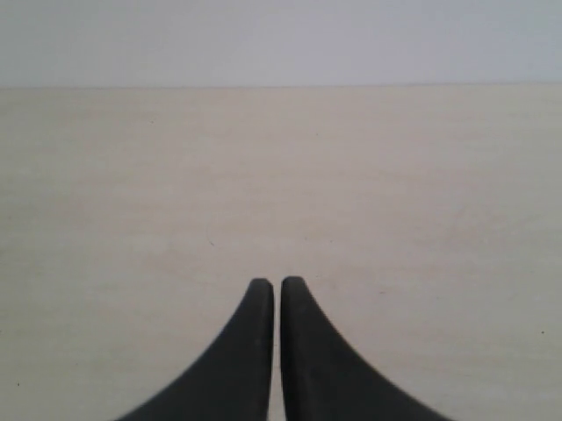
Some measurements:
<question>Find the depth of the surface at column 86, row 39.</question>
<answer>0.661 meters</answer>
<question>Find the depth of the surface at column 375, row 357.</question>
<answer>0.293 meters</answer>
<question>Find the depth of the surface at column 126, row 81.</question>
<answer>0.697 meters</answer>
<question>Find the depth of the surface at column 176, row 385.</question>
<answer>0.068 meters</answer>
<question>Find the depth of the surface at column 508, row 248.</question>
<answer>0.369 meters</answer>
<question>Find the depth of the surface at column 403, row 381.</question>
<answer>0.278 meters</answer>
